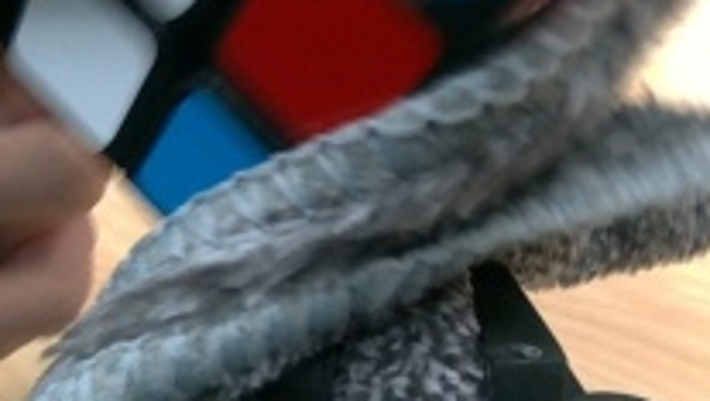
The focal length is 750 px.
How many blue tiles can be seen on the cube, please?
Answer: One blue tile can be seen.
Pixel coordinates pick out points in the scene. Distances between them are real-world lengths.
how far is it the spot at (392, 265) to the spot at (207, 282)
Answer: ~0.8 inches
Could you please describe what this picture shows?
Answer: A fuzzy grey cloth with stitched edges is bunched up in front of a puzzle cube with coloured tiles, with a hand at the left, part of a black object at the bottom and a light wooden surface behind.
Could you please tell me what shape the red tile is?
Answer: It looks like a square with rounded corners, tilted and partly hidden.
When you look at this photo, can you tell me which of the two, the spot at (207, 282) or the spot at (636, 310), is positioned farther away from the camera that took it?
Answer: The spot at (636, 310) is the more distant one.
